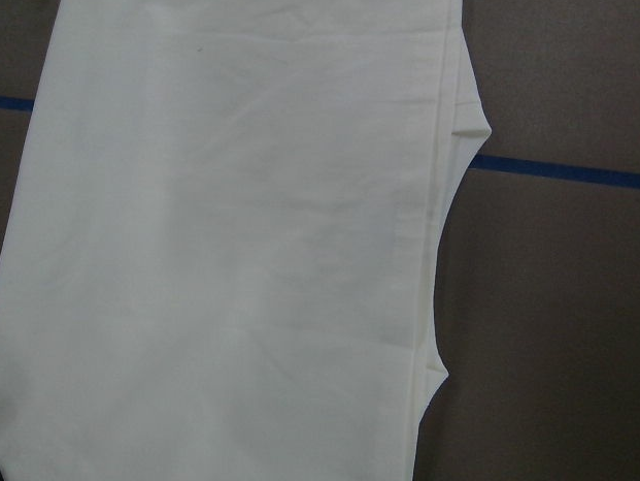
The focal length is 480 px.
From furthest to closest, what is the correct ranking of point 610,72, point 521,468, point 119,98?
point 119,98 → point 610,72 → point 521,468

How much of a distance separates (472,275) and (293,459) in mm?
168

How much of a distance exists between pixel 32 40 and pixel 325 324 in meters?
0.326

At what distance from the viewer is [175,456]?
319 millimetres

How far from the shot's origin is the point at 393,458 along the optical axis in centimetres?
30.3

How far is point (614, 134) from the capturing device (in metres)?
0.315

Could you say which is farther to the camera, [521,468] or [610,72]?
[610,72]

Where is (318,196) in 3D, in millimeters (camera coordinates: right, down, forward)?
(-1, -30, 331)

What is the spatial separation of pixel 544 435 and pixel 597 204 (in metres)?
0.151

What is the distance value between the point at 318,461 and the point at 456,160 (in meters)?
0.218

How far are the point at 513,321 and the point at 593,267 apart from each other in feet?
0.201

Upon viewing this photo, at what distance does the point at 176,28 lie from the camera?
36.5 centimetres

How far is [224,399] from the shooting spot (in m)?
0.321

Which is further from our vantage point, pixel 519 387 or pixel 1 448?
pixel 1 448

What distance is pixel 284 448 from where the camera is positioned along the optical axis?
1.024 feet

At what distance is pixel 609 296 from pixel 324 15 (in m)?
0.275

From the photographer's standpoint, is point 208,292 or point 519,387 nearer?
point 519,387

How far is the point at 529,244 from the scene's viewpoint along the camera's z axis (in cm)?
31.3

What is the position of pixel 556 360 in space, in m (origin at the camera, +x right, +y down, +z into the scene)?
(0.149, 0.076, 0.301)

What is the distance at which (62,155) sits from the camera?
1.183 ft

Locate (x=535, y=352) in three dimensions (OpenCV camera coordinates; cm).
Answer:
(13.7, 7.1, 30.3)

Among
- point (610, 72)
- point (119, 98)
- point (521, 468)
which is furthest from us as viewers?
point (119, 98)

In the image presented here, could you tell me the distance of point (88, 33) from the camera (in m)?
0.375
